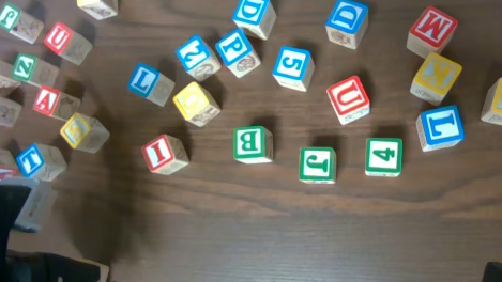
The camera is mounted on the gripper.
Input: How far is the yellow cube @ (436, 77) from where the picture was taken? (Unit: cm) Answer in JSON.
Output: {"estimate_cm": 29.4}
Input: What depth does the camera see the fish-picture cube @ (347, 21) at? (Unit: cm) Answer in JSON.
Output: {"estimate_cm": 31.6}
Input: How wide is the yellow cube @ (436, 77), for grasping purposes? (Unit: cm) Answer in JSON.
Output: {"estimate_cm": 3.0}
